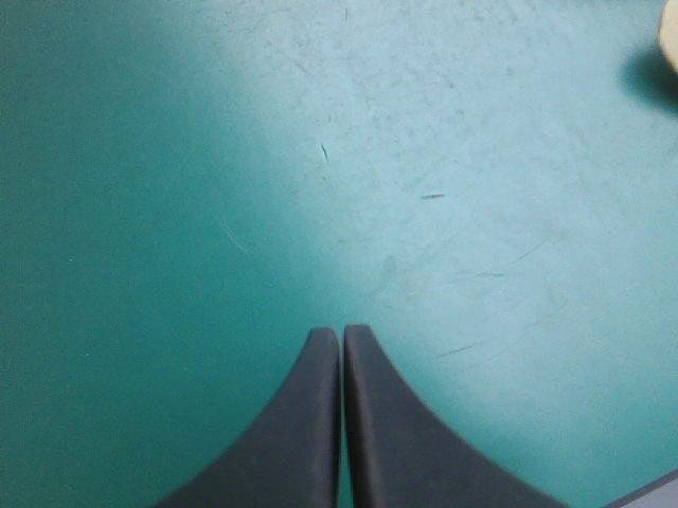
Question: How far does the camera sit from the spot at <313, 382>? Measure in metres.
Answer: Roughly 0.091 m from the viewpoint.

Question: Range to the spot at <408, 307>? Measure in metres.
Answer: It's about 0.202 m away.

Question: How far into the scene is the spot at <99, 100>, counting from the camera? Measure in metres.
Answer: That's 0.245 m.

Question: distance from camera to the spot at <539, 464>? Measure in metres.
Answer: Roughly 0.182 m from the viewpoint.

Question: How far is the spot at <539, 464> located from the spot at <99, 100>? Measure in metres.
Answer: Somewhere around 0.237 m.

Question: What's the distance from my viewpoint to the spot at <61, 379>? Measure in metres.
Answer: Depth: 0.213 m.

